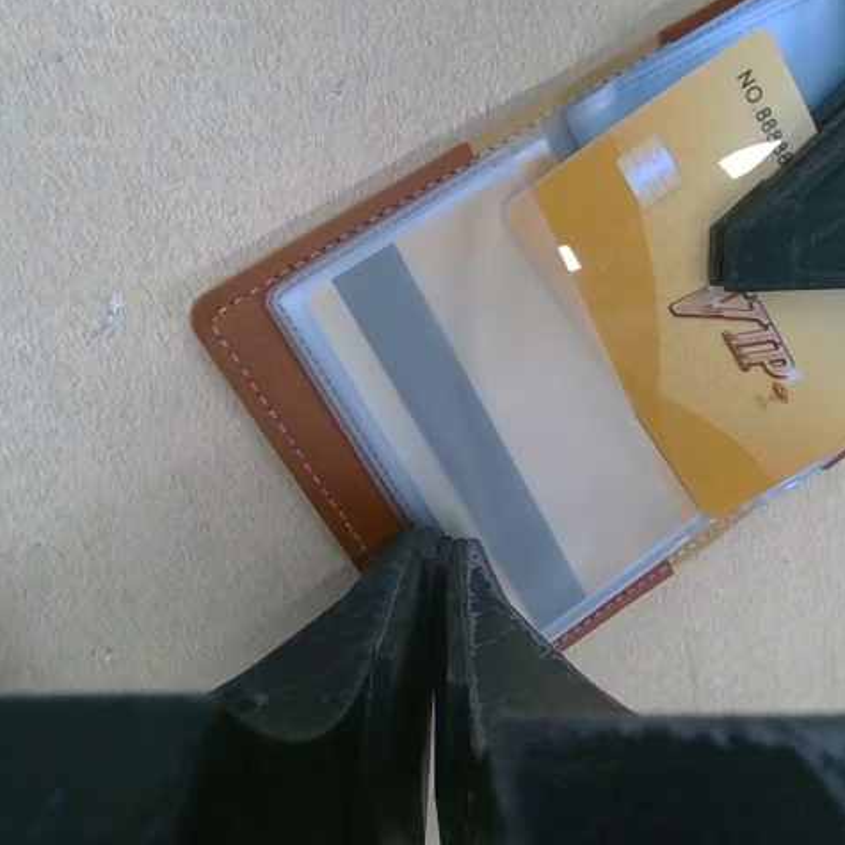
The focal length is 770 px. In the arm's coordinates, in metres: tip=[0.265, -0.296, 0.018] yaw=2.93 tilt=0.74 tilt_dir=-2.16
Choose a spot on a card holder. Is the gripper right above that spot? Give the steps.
Card holder: at (333, 466)
Where the gripper would land: (427, 538)
Error right in the image ~ -0.020 m
Error up in the image ~ 0.016 m
Image right, in the arm's axes = (cos(yaw), sin(yaw)) = (cos(2.93), sin(2.93)) = (-0.978, 0.210)
Image up, in the arm's axes = (-sin(yaw), cos(yaw)) = (-0.210, -0.978)
Move = error right * image right + error up * image up = -0.020 * (-0.978, 0.210) + 0.016 * (-0.210, -0.978) = (0.016, -0.020) m
Goal = tip + move = (0.265, -0.296) + (0.016, -0.020) = (0.281, -0.316) m
Length of the move = sqrt(0.016**2 + (-0.020)**2) = 0.026 m
Lined up (within 0.02 m)? 0.026 >= 0.02, so no
